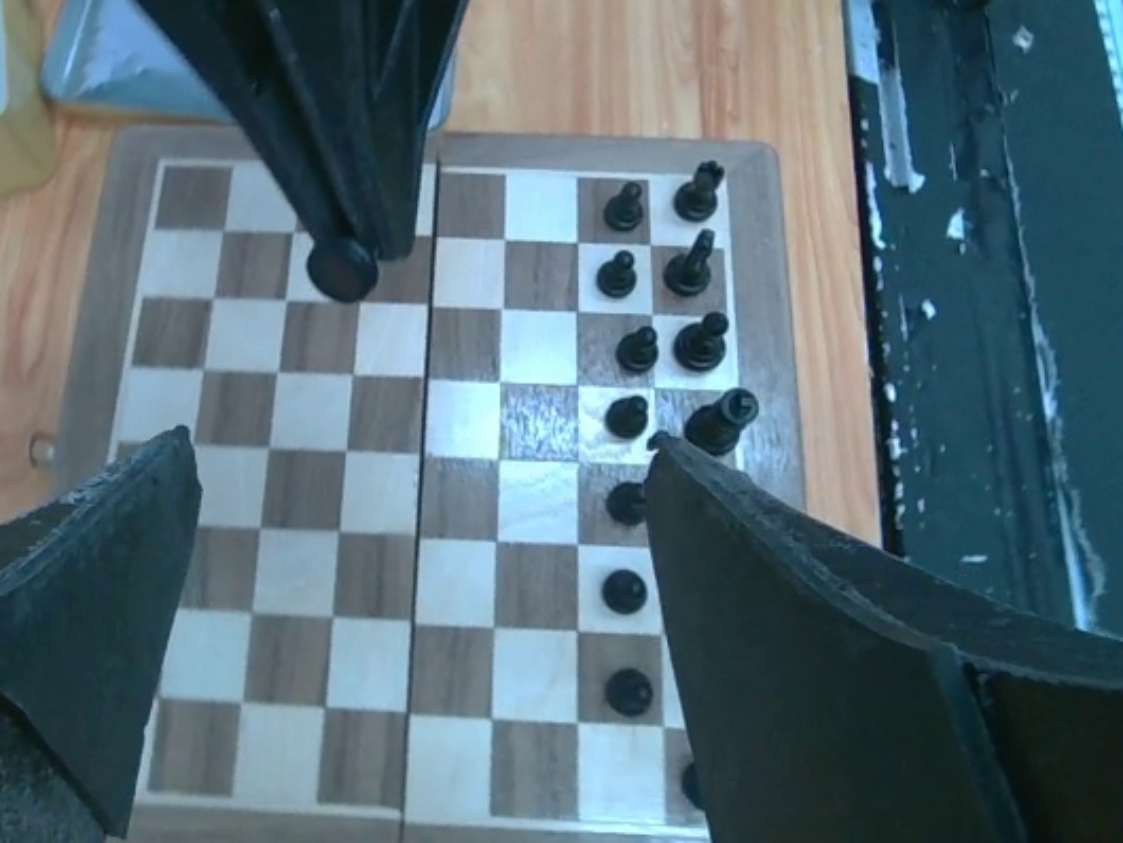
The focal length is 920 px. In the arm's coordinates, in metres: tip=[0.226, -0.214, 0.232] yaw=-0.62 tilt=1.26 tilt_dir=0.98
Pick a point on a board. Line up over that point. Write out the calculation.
Board: at (403, 644)
Spot straight below the gripper: (462, 590)
Gap right in the image ≈ -0.021 m
Gap up in the image ≈ -0.019 m
Image right, in the arm's axes = (cos(yaw), sin(yaw)) = (cos(-0.62), sin(-0.62)) = (0.814, -0.581)
Image up, in the arm's axes = (-sin(yaw), cos(yaw)) = (0.581, 0.814)
Move = gap right · image right + gap up · image up = -0.021 · (0.814, -0.581) + (-0.019) · (0.581, 0.814) = (-0.028, -0.003) m
Goal = tip + move = (0.226, -0.214) + (-0.028, -0.003) = (0.198, -0.217) m
Distance to move = √((-0.028)² + (-0.003)²) = 0.028 m
Lined up already (within 0.02 m)? 0.028 ≥ 0.02, so no
